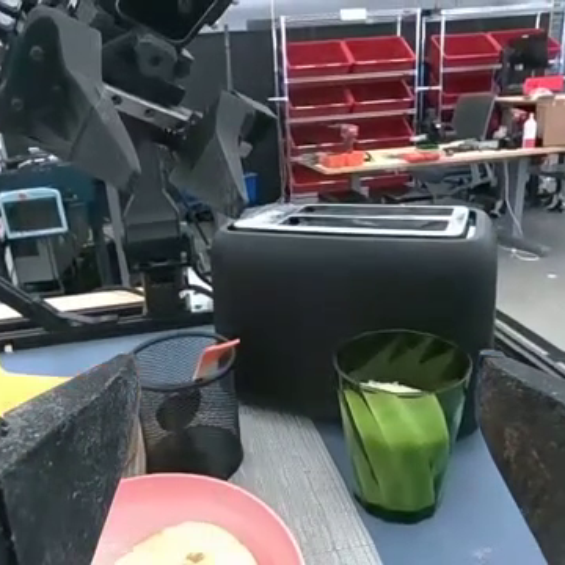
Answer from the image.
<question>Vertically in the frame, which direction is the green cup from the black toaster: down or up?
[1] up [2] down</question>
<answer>2</answer>
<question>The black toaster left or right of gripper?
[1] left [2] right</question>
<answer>2</answer>
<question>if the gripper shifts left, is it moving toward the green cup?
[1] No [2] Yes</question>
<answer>1</answer>
